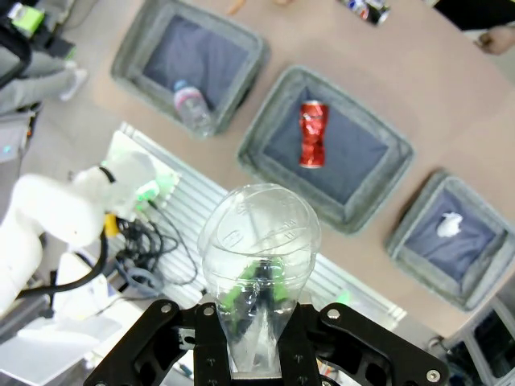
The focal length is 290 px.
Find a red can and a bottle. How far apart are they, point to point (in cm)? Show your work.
Red can: at (314, 110), depth ≈ 51.5 cm
Bottle: at (190, 104), depth ≈ 51.1 cm
Gap across the image ≈ 22.7 cm
Depth gap = 51.5 - 51.1 = 0.4 cm
Total distance = √(gap across the image² + depth gap²) = √(22.7² + 0.4²) = 22.7 cm
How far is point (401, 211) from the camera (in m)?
0.58
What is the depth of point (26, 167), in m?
1.98
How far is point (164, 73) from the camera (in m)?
0.59
